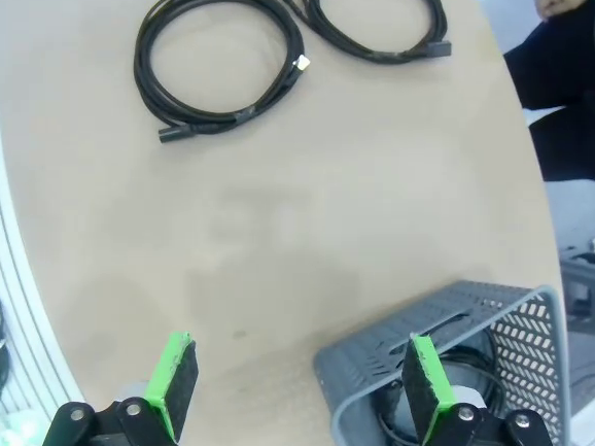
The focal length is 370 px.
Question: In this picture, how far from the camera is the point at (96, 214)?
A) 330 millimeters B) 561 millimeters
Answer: A

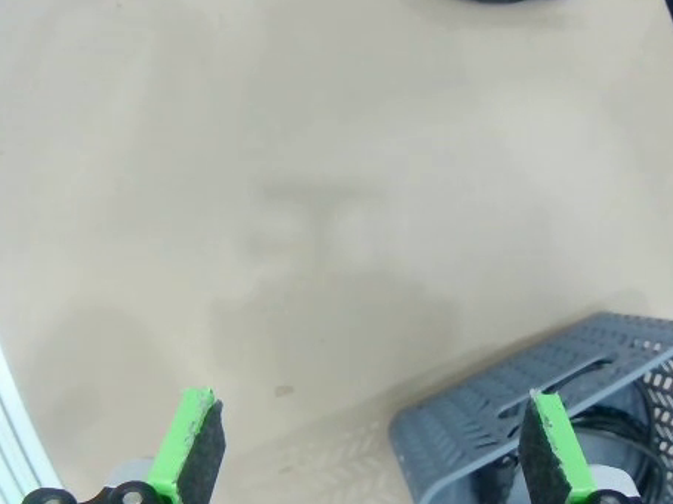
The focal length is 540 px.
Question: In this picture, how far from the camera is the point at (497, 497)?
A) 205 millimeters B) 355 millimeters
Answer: B

